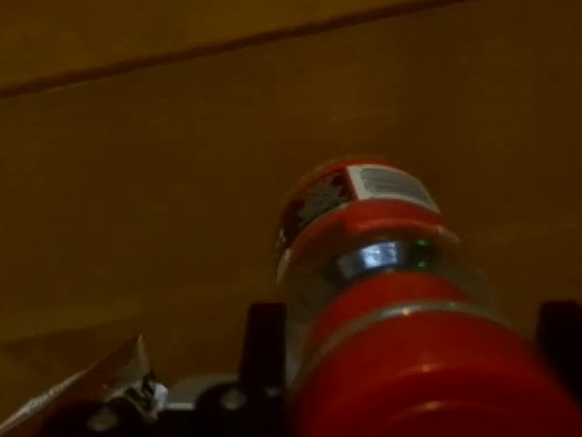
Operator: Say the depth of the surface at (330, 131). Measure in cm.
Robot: 25.6cm.
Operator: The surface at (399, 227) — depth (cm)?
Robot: 17.7cm.
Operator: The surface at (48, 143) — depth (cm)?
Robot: 25.7cm.
